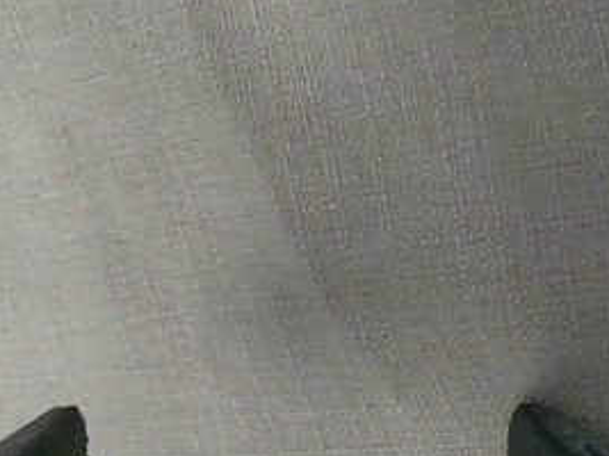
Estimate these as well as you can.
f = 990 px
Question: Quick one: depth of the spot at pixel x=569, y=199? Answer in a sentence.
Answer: It's about 5.3 in away.

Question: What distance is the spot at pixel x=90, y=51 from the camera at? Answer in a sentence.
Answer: I'd estimate 6.6 in.

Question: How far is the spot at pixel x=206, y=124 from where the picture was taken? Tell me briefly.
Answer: Approximately 6.3 in.

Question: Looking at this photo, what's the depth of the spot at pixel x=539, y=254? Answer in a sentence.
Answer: Its depth is about 5.5 in.

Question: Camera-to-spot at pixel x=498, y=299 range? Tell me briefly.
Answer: Roughly 5.7 in.

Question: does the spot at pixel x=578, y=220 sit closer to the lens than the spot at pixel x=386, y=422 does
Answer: Yes.

